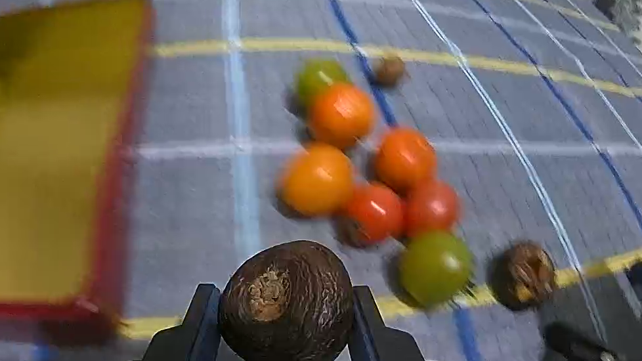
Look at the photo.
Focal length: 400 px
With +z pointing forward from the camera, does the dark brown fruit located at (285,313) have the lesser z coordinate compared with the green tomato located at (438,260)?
yes
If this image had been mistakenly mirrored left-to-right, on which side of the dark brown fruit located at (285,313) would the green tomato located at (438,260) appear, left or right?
left
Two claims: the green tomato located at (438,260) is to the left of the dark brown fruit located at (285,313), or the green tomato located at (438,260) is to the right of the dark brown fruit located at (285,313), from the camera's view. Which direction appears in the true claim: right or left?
right
